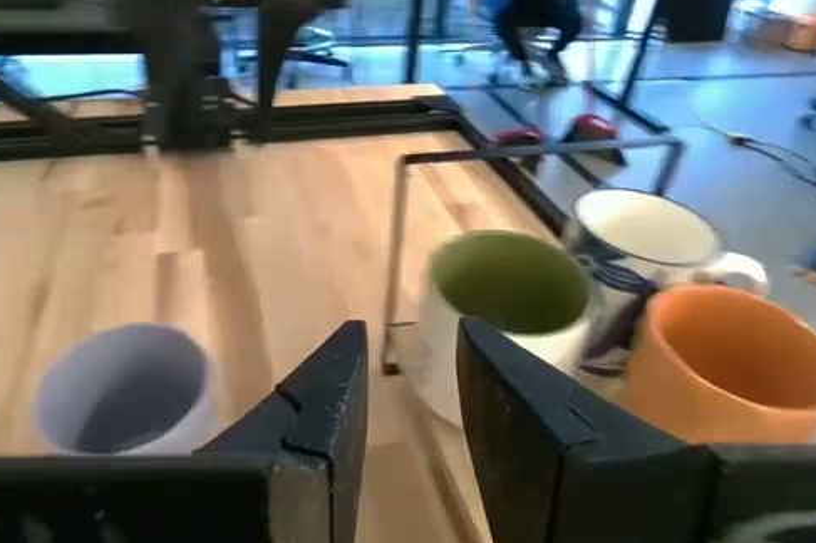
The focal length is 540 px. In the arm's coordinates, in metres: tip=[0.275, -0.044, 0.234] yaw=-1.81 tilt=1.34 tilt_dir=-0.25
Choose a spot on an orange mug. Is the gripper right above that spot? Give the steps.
Orange mug: at (738, 374)
Going straight down, the gripper lands: below the picture
Error right in the picture: about 0.206 m
Error up in the picture: about 0.130 m
Picture right, in the arm's axes = (cos(yaw), sin(yaw)) = (cos(-1.81), sin(-1.81)) = (-0.237, -0.972)
Picture up, in the arm's axes = (-sin(yaw), cos(yaw)) = (0.972, -0.237)
Move = error right * picture right + error up * picture up = 0.206 * (-0.237, -0.972) + 0.130 * (0.972, -0.237) = (0.078, -0.231) m
Goal = tip + move = (0.275, -0.044) + (0.078, -0.231) = (0.353, -0.275) m
Length of the move = sqrt(0.078^2 + (-0.231)^2) = 0.244 m
Lined up (within 0.02 m)? 0.244 >= 0.02, so no
